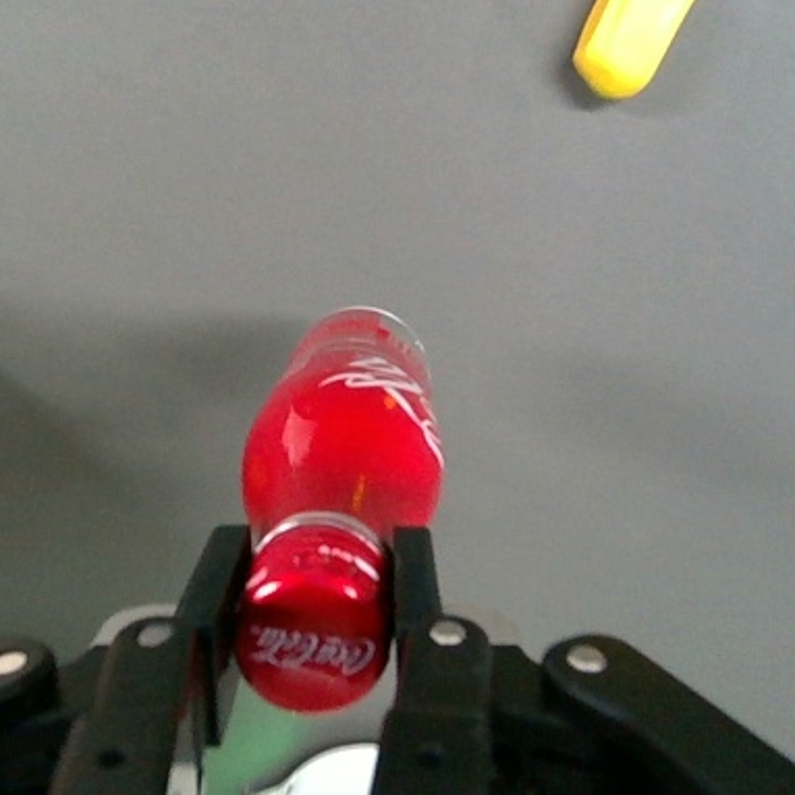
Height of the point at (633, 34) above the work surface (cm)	4.7
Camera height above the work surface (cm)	45.7
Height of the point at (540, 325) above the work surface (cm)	0.0
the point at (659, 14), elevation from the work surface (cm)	5.0
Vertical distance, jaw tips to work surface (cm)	32.2
